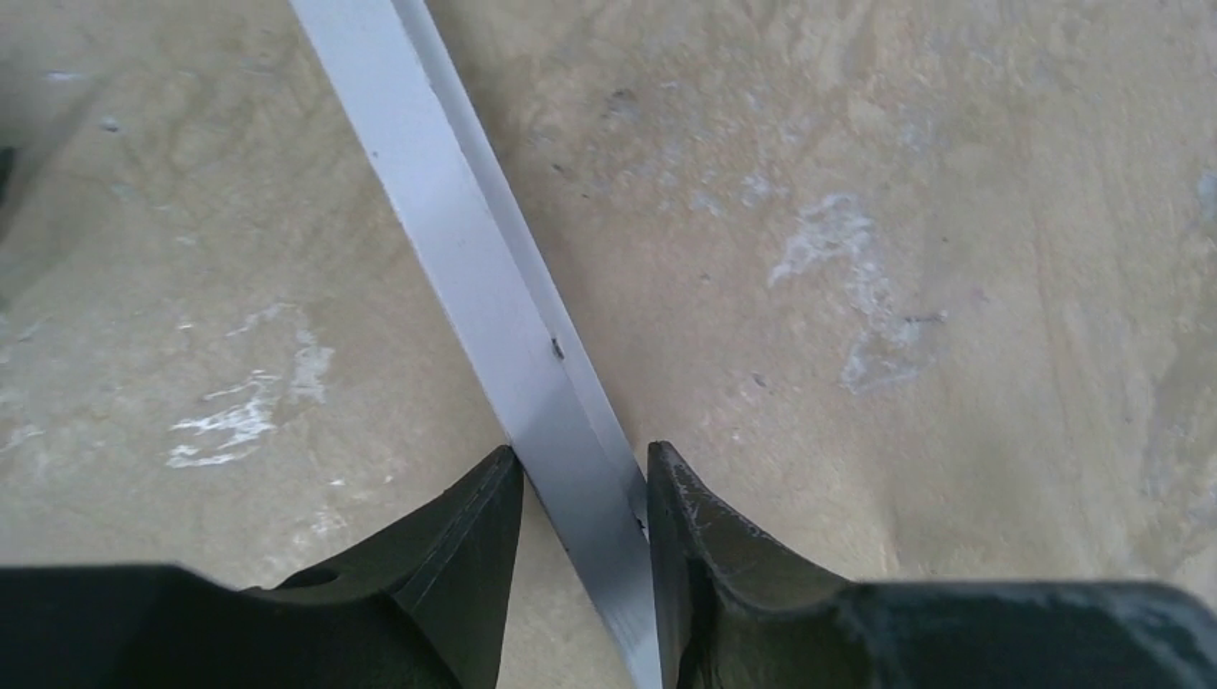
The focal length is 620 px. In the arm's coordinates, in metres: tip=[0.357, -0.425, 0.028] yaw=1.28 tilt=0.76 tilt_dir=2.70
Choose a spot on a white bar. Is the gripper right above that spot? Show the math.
White bar: pixel (373, 36)
Spot straight below the gripper: (585, 454)
Error right in the picture ≈ -0.043 m
Error up in the picture ≈ 0.087 m
Picture right, in the arm's axes = (cos(yaw), sin(yaw)) = (cos(1.28), sin(1.28)) = (0.287, 0.958)
Picture up, in the arm's axes = (-sin(yaw), cos(yaw)) = (-0.958, 0.287)
Move = error right · picture right + error up · picture up = -0.043 · (0.287, 0.958) + 0.087 · (-0.958, 0.287) = (-0.096, -0.016) m
Goal = tip + move = (0.357, -0.425) + (-0.096, -0.016) = (0.261, -0.441) m
Distance to move = √((-0.096)² + (-0.016)²) = 0.097 m
Lined up (within 0.02 m)? 0.097 ≥ 0.02, so no
